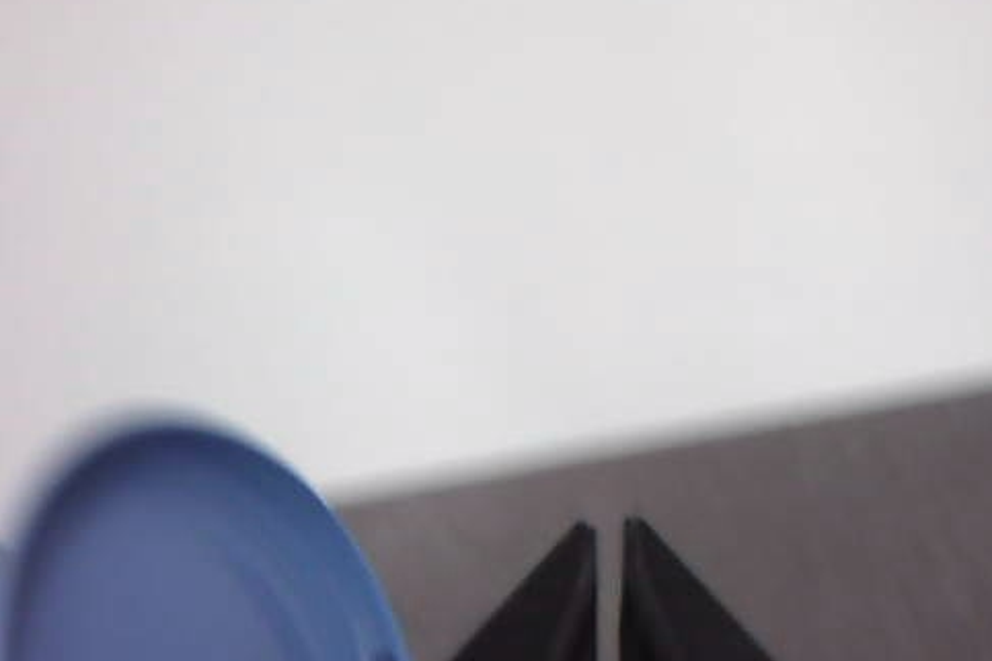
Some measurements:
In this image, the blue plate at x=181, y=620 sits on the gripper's left.
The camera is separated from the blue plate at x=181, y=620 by 333 millimetres.
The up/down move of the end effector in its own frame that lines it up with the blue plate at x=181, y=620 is 146 millimetres down.
